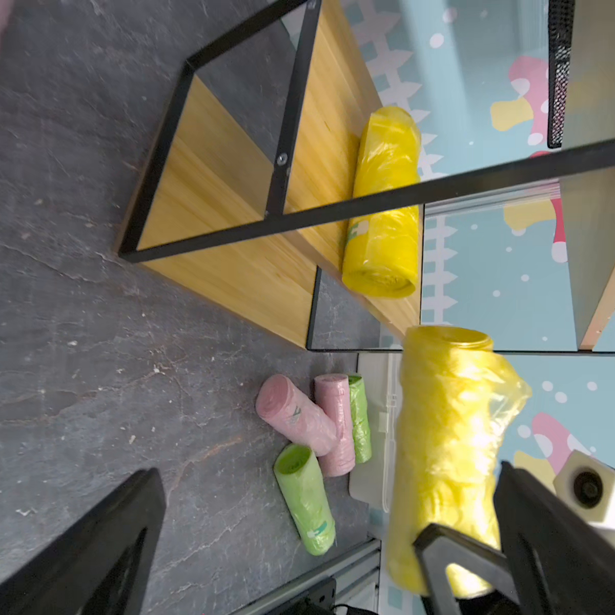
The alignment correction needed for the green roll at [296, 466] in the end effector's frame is 34mm left and 284mm down.
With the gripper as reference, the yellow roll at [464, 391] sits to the right.
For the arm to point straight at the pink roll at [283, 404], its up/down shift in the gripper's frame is 194mm down.
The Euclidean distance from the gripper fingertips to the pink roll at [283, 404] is 312mm.
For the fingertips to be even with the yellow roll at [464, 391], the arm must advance 69mm.
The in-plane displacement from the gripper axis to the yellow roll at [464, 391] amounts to 69mm right and 26mm down.
